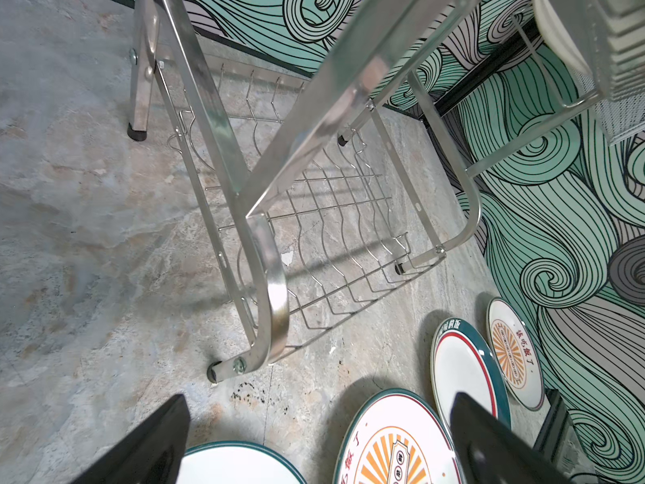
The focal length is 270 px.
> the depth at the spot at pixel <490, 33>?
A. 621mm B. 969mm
A
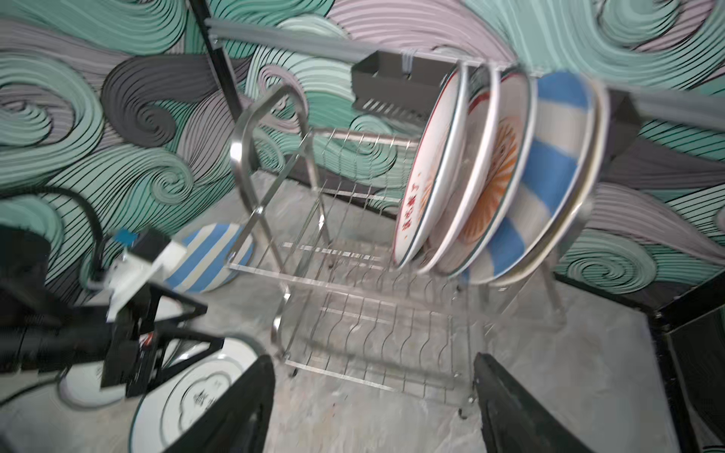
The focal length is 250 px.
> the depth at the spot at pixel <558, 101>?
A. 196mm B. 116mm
A
